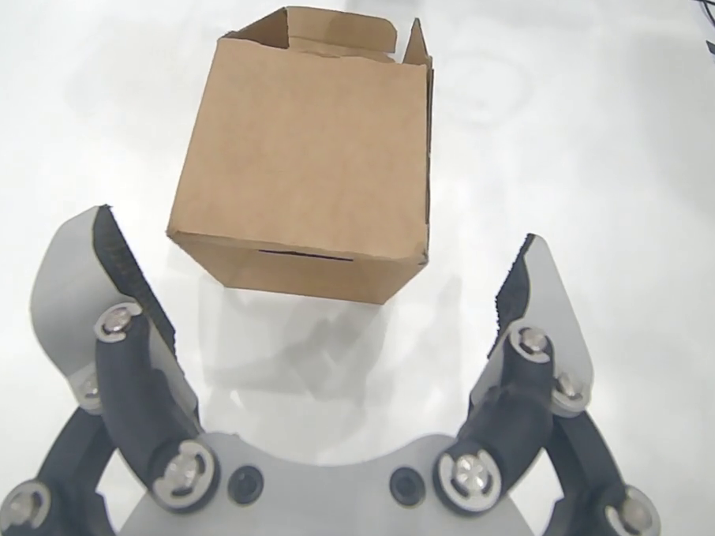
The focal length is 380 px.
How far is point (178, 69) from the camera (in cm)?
23.2
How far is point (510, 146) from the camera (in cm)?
22.8
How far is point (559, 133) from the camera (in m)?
0.23
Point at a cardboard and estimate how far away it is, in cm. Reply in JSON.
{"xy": [306, 179], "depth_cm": 11.8}
